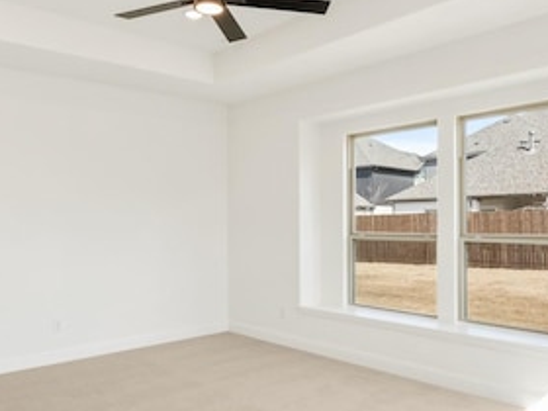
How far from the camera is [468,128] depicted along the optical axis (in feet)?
14.7

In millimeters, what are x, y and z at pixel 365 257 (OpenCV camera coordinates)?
(890, 526, 5353)

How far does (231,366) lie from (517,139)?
2.99 meters

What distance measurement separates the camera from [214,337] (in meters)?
5.78

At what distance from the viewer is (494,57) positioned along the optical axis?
395cm

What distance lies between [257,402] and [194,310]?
2.24 m

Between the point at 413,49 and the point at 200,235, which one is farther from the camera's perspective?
the point at 200,235

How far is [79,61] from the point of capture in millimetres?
4417

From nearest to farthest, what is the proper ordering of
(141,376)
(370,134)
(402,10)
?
1. (402,10)
2. (141,376)
3. (370,134)

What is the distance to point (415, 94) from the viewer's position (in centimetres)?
445

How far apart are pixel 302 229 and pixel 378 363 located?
152 centimetres

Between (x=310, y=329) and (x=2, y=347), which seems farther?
(x=310, y=329)

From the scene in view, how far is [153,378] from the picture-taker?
4269mm

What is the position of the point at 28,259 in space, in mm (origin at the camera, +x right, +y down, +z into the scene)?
(-2207, 486, 4617)

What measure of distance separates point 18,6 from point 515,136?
3.93m

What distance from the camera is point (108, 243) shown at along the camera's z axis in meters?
5.17

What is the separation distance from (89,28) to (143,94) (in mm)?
1162

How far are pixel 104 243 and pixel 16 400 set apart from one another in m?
1.77

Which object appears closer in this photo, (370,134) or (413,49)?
(413,49)

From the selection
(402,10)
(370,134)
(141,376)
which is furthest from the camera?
(370,134)

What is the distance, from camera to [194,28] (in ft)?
14.8

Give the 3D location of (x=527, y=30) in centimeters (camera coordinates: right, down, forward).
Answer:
(172, -119, 378)

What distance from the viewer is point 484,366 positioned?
3.98m
